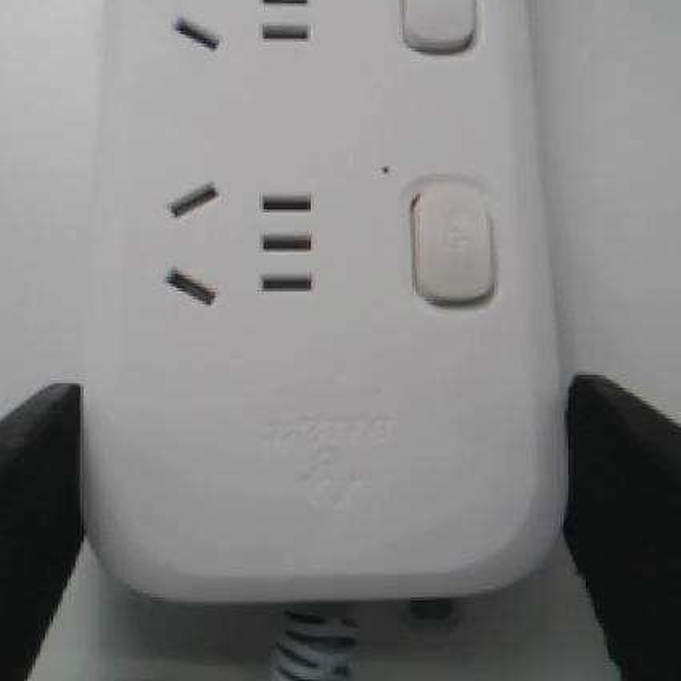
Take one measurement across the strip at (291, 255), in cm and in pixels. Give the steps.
Real span ≈ 6.3 cm
Endpoints: (99, 255), (548, 255)
Span in pixels = 548 - 99 = 449 px
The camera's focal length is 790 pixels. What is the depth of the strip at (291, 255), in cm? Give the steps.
Distance from the camera = focal length · real span / span in pixels = 790 · 6.3 / 449 = 11.1 cm
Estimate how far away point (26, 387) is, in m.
0.14
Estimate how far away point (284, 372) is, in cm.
10.3
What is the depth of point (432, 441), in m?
0.10
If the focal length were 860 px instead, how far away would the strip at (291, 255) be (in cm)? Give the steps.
Distance from the camera = focal length · real span / span in pixels = 860 · 6.3 / 449 = 12.1 cm
